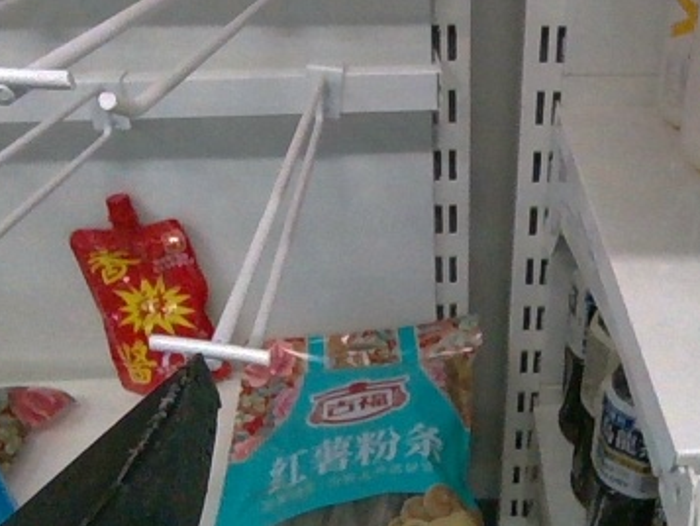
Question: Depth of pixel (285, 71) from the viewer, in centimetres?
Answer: 53.8 cm

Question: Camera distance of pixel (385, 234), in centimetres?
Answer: 63.7 cm

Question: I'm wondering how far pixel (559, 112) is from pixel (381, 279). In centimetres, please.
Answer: 20.7 cm

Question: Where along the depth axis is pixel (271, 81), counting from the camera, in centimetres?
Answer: 53.4 cm

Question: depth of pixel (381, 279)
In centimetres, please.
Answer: 66.1 cm

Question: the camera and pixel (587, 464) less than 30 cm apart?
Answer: No

